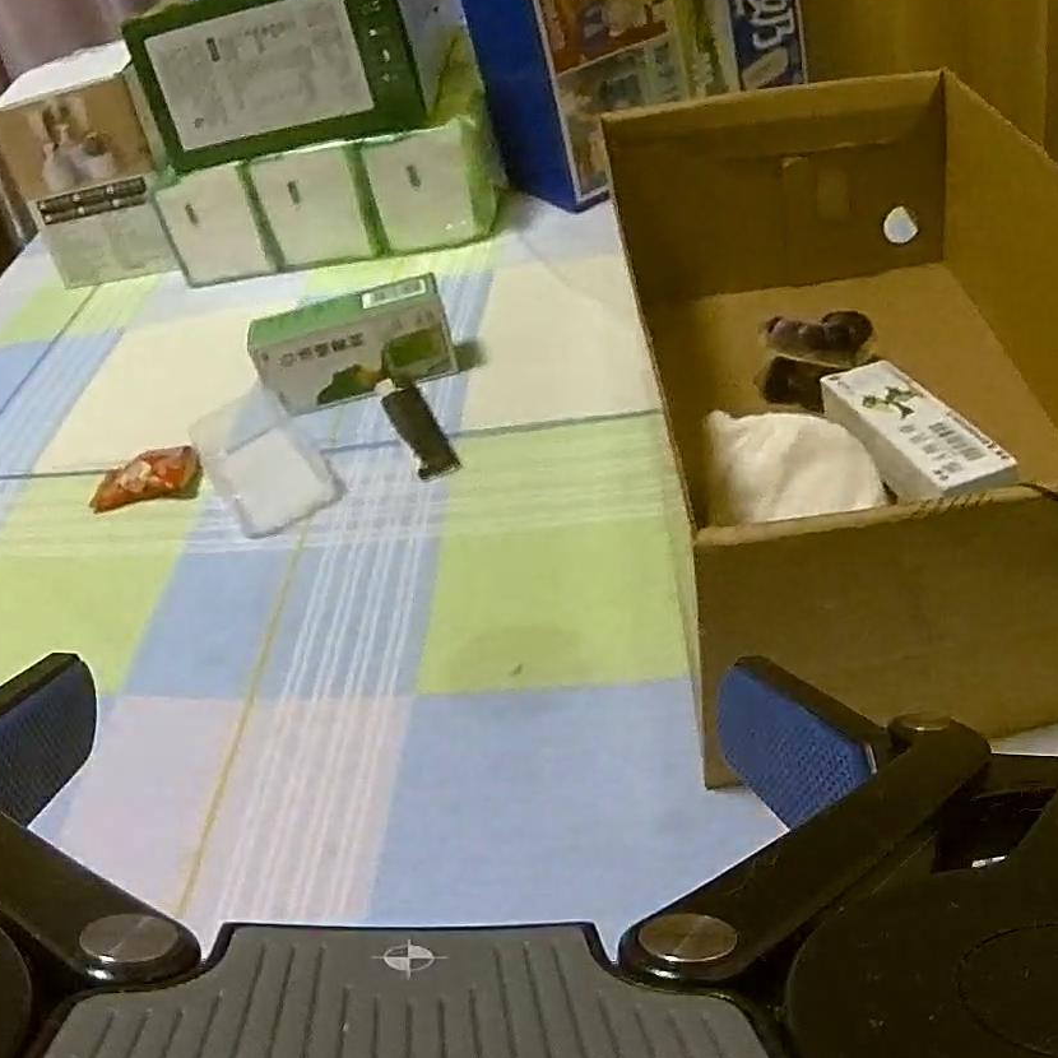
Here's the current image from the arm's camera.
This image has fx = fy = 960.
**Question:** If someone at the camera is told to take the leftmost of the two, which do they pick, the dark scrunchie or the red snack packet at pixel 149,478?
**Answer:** the red snack packet

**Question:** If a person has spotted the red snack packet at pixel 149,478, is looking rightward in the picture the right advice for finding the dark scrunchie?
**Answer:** yes

